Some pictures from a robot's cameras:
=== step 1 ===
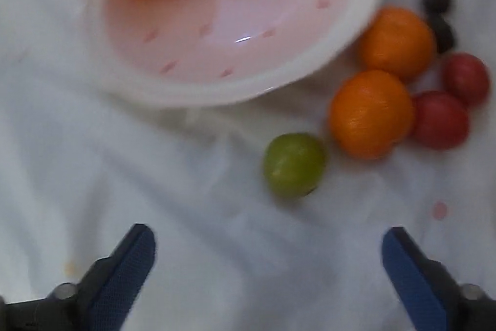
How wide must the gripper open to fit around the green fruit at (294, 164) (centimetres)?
Roughly 3.0 centimeters

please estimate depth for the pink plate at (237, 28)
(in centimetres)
Roughly 17.3 centimeters

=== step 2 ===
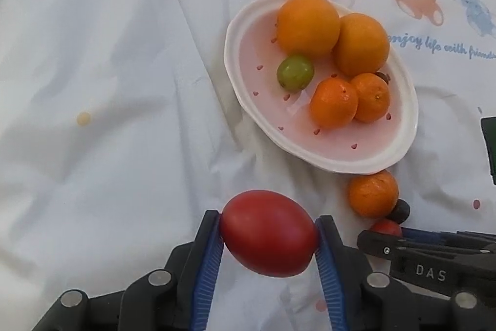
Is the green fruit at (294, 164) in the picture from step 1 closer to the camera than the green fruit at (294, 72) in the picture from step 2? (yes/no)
Yes

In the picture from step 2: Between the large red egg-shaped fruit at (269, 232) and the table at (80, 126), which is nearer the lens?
The large red egg-shaped fruit

